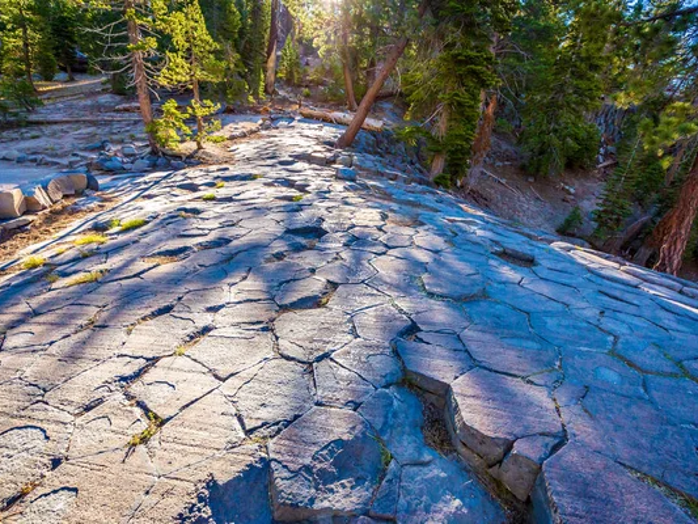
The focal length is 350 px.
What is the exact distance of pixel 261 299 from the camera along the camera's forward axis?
2.87 meters

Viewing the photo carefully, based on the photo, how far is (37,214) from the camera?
6.10 m

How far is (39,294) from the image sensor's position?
10.5 feet

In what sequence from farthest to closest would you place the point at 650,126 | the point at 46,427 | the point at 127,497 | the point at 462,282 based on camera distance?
1. the point at 650,126
2. the point at 462,282
3. the point at 46,427
4. the point at 127,497

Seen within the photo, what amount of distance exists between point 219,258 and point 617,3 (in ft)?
27.7

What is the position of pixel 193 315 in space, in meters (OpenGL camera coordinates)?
(-1.18, -0.40, -2.67)

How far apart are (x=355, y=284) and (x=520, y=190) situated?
18.3m

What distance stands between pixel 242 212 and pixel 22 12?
2431cm

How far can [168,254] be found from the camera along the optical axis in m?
3.81

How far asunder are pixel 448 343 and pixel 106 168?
10.4 metres

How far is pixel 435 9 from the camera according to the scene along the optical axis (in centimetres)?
958

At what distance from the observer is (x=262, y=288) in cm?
303

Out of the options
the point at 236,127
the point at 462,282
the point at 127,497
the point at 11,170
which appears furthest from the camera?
the point at 236,127

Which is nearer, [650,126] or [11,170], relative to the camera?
[650,126]

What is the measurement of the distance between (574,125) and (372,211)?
16705 mm

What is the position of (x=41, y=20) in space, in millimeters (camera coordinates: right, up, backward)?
(-17830, 14015, -20688)

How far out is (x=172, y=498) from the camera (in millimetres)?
1433

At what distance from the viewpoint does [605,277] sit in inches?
151

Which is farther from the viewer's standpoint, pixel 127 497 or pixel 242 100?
pixel 242 100

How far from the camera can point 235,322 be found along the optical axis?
2.57 meters

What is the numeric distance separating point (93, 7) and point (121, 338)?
9.75m

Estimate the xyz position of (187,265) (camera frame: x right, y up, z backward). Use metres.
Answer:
(-1.61, -0.03, -3.53)

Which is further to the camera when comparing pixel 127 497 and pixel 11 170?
pixel 11 170
